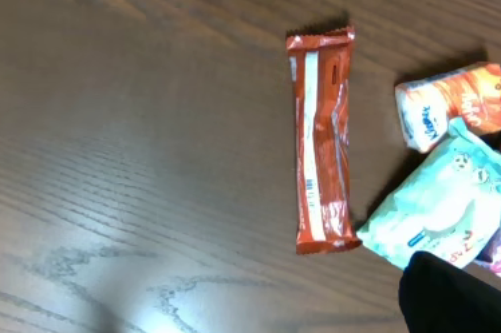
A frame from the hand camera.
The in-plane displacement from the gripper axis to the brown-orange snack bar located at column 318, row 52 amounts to 98 mm right and 28 mm down.
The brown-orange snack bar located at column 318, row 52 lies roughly 276 mm from the fingertips.
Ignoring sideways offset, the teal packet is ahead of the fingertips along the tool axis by 190 mm.
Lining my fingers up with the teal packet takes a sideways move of 186 mm right.
